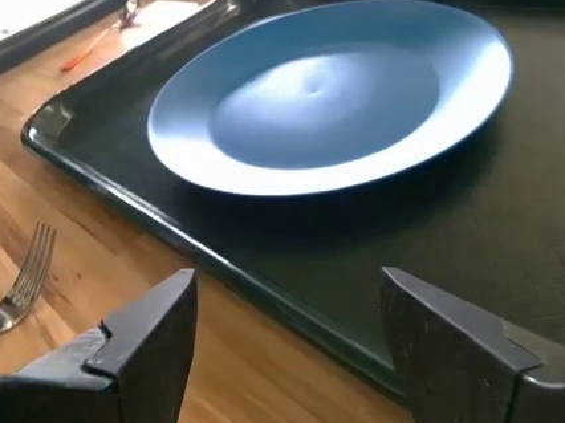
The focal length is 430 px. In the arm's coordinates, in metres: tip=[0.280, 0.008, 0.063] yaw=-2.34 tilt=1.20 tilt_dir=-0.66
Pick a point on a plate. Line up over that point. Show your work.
Plate: pixel (330, 92)
Going straight down, the gripper lands at: (340, 412)
Gap right in the image ≈ 0.028 m (as if seen from straight overhead; perspective puts the point's pixel left of the landing spot)
Gap up in the image ≈ 0.228 m
Image right, in the arm's axes = (cos(yaw), sin(yaw)) = (cos(-2.34), sin(-2.34)) = (-0.696, -0.718)
Image up, in the arm's axes = (-sin(yaw), cos(yaw)) = (0.718, -0.696)
Move = gap right × image right + gap up × image up = 0.028 × (-0.696, -0.718) + 0.228 × (0.718, -0.696) = (0.144, -0.179) m
Target = tip + move = (0.280, 0.008) + (0.144, -0.179) = (0.424, -0.171) m
Length of the move = √(0.144² + (-0.179)²) = 0.230 m
Already lined up (within 0.02 m)? 0.230 ≥ 0.02, so no
